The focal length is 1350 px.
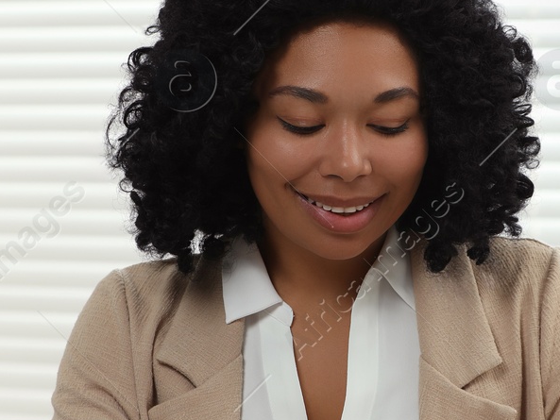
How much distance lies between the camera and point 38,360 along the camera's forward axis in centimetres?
333

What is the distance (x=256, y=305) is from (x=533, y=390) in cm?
39

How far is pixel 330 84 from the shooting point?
5.68 ft

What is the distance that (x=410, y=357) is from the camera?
181 cm

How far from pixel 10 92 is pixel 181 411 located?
1769 millimetres

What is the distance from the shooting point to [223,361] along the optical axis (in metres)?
1.79

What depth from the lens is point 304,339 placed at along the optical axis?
1.84 metres

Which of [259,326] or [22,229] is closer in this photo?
[259,326]

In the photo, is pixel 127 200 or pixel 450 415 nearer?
pixel 450 415

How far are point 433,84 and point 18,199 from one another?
5.79 feet

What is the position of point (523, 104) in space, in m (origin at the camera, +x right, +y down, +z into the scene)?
(0.37, -0.16, 2.02)

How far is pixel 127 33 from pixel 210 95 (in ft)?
4.96

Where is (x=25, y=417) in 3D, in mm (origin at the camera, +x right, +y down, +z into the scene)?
(-623, 512, 3356)

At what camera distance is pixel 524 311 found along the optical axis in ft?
5.94

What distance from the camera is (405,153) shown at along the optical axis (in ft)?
5.70

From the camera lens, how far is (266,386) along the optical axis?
1802 mm

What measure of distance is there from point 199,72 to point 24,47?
163 cm

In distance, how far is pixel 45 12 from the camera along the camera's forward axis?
3331 mm

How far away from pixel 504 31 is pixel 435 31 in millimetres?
161

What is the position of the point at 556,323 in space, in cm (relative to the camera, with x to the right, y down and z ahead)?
(37, 15, 179)

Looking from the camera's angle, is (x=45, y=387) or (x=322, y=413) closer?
(x=322, y=413)
